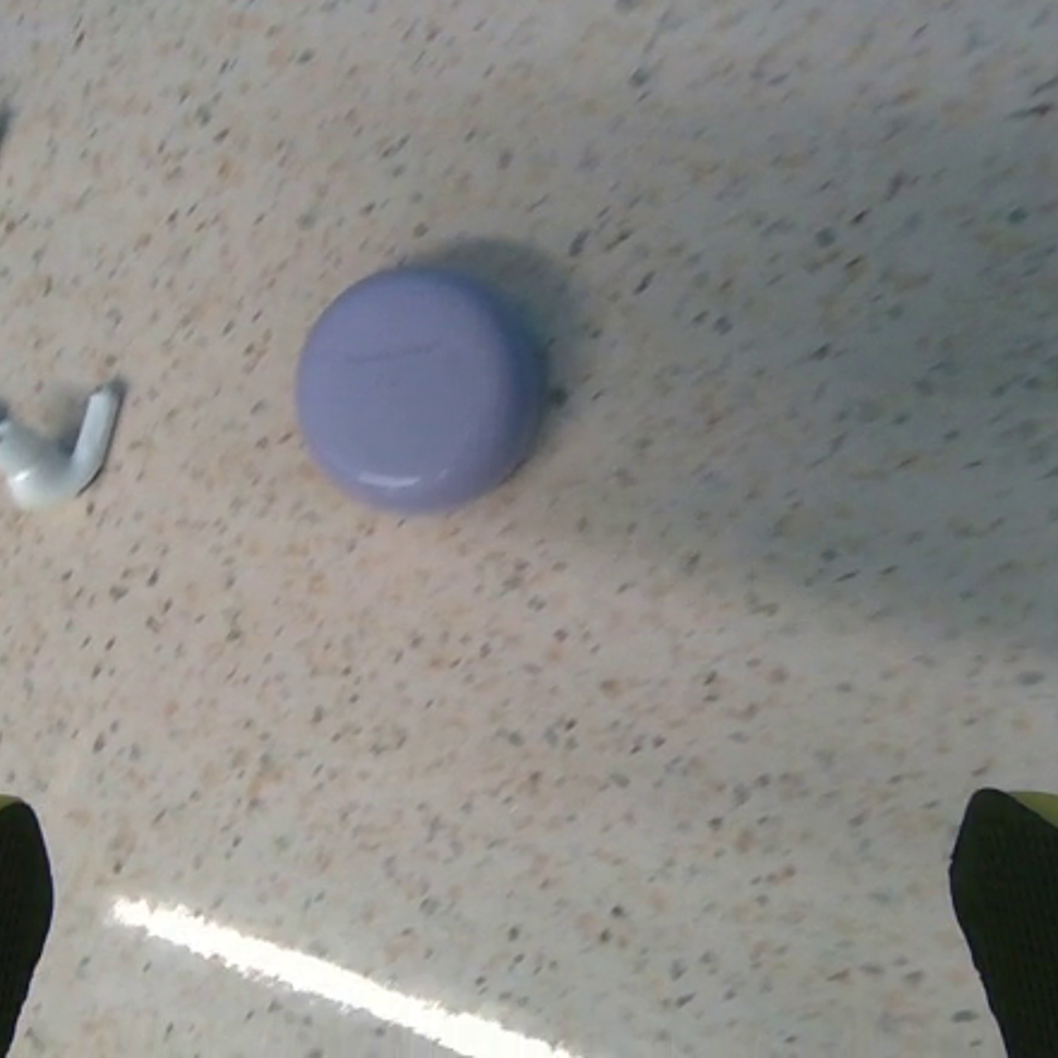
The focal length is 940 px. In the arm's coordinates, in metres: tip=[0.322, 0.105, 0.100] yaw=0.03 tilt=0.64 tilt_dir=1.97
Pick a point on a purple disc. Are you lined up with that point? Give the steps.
Purple disc: at (425, 385)
Where the gripper would land if it went straight down: (624, 732)
Error right in the picture ≈ -0.032 m
Error up in the picture ≈ 0.066 m
Picture right, in the arm's axes = (cos(yaw), sin(yaw)) = (cos(0.03), sin(0.03)) = (1.000, 0.030)
Picture up, in the arm's axes = (-sin(yaw), cos(yaw)) = (-0.030, 1.000)
Move = error right × picture right + error up × picture up = -0.032 × (1.000, 0.030) + 0.066 × (-0.030, 1.000) = (-0.034, 0.065) m
Target = tip + move = (0.322, 0.105) + (-0.034, 0.065) = (0.288, 0.170) m
Distance to move = √((-0.034)² + 0.065²) = 0.073 m
Lined up (within 0.02 m)? 0.073 ≥ 0.02, so no
